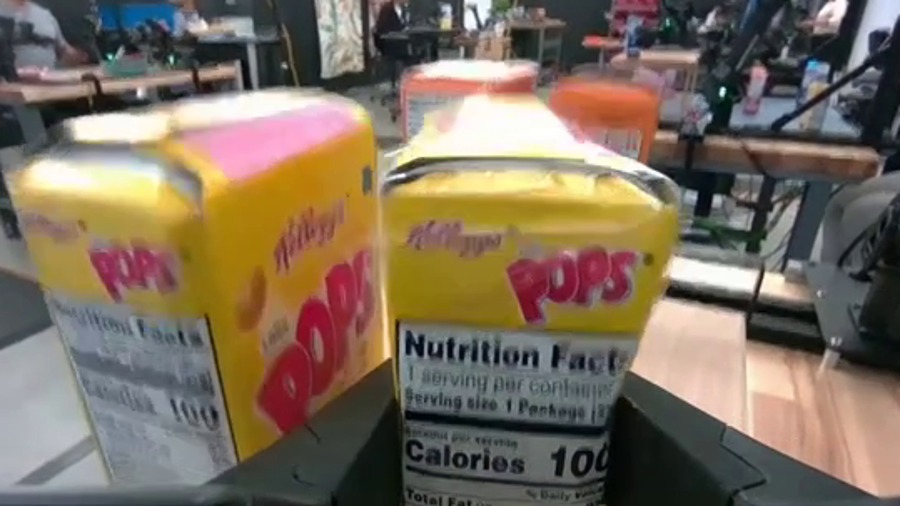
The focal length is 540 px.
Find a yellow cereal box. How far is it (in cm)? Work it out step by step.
Position in the image: (530, 219)
Endpoints: (396, 340), (637, 340)
Size in pixels = 637 - 396 = 241 px
Actual size ≈ 3.4 cm
Depth = focal length × actual size / size in pixels = 540 × 3.4 / 241 = 7.6 cm
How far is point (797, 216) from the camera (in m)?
1.449
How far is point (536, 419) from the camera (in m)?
0.080
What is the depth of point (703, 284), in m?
0.611
